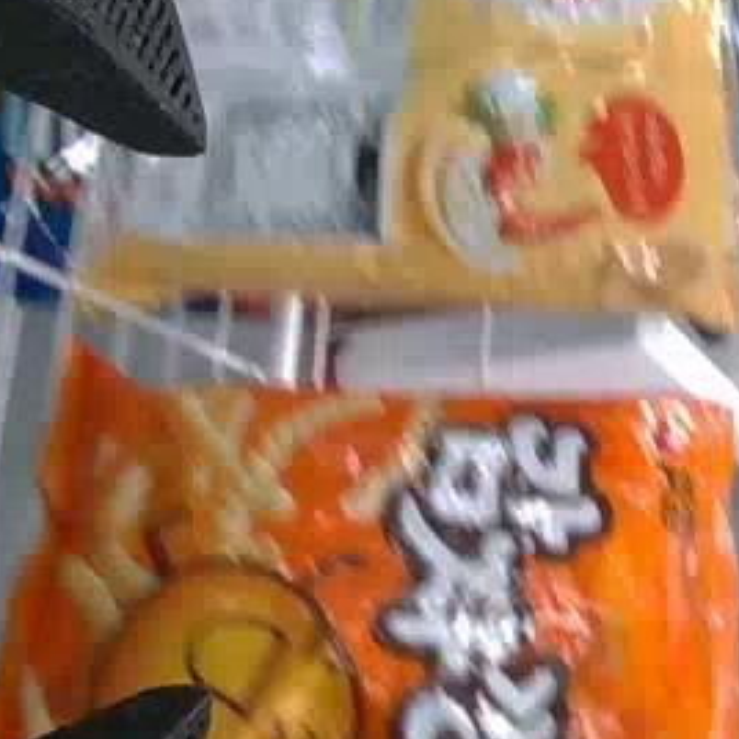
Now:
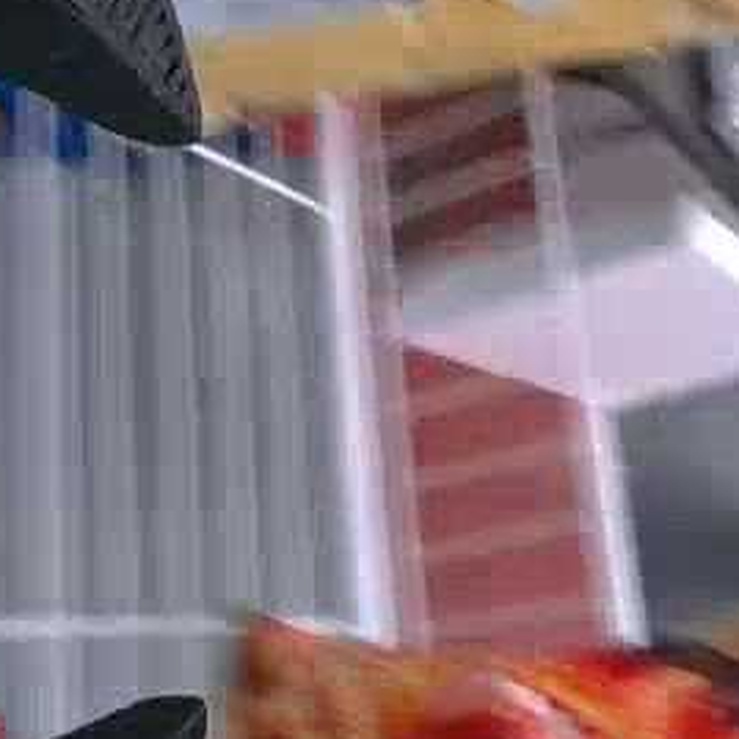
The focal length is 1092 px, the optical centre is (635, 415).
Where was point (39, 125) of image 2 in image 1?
[5, 261]
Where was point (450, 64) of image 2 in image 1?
[402, 296]
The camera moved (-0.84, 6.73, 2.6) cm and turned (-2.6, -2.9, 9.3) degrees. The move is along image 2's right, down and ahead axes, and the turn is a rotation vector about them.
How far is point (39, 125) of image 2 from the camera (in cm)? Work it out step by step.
Match in image 1: (5, 261)
Lens distortion: small
With the camera's turn undone = (5, 261) rotated by (2.6, 2.9, -9.3) degrees = (53, 313)
Parallax in y = 313 - 125 = 188 px
Pixels from centre = 313 - 415 = -102 px
Depth = (focal length · move down - pixels from centre · move ahead) / parallax = (1092 · 6.73 - (-102) · 2.6) / 188 = (7349.16 - (-265.2)) / 188 = 7614.36 / 188 = 40.5 cm
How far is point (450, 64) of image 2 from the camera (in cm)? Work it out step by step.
Match in image 1: (402, 296)
Lens distortion: small
With the camera's turn undone = (402, 296) rotated by (2.6, 2.9, -9.3) degrees = (438, 282)
Parallax in y = 282 - 64 = 218 px
Pixels from centre = 282 - 415 = -133 px
Depth = (focal length · move down - pixels from centre · move ahead) / parallax = (1092 · 6.73 - (-133) · 2.6) / 218 = (7349.16 - (-345.8)) / 218 = 7694.96 / 218 = 35.3 cm
